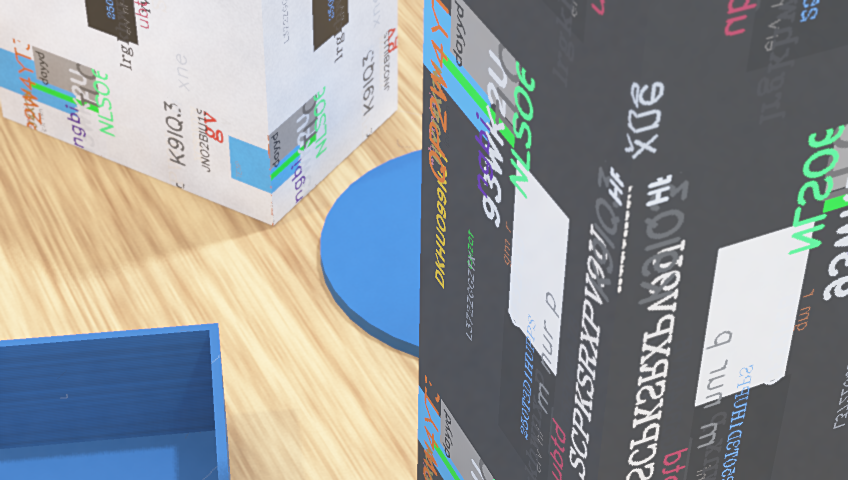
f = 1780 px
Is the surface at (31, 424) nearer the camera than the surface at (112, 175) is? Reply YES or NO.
YES
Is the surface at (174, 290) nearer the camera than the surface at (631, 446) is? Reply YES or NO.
NO
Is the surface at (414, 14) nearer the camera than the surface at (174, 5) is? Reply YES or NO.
NO
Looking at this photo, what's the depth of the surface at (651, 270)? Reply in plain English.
The z-distance from the camera to the surface at (651, 270) is 0.284 m.
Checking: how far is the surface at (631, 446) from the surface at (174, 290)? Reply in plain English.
The estimated distance from the surface at (174, 290) to the surface at (631, 446) is 0.187 m.
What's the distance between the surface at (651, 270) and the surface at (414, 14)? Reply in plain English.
The surface at (651, 270) and the surface at (414, 14) sit about 0.299 m from each other.
